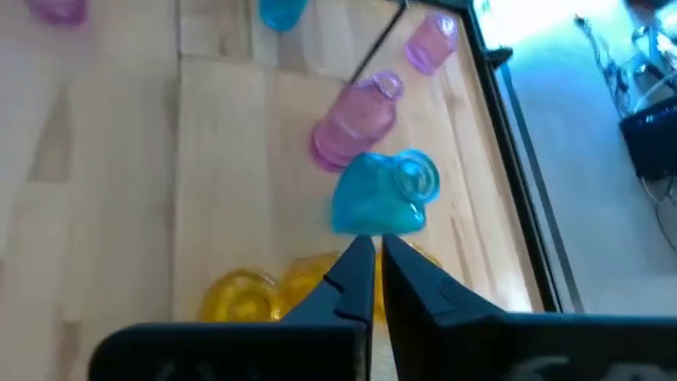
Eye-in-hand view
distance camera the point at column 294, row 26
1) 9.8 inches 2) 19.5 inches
2
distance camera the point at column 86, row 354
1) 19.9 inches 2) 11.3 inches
2
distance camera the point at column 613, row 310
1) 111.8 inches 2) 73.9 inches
2
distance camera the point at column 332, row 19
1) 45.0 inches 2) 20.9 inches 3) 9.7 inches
2
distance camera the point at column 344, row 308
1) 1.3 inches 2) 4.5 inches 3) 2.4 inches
3
